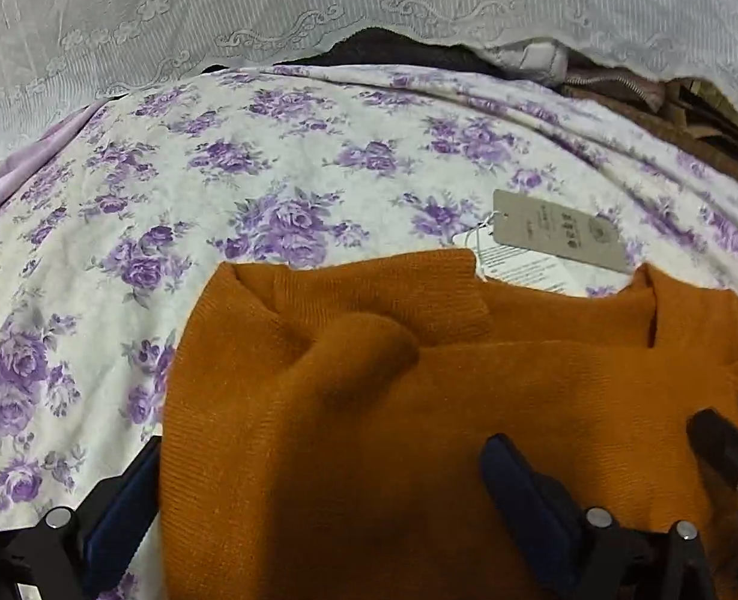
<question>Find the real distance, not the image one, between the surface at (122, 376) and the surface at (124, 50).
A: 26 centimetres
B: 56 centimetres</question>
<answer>B</answer>
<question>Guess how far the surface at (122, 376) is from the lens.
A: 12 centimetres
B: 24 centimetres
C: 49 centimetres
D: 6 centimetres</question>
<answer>A</answer>
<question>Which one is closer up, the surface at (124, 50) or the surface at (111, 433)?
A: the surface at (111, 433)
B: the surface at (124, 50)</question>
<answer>A</answer>
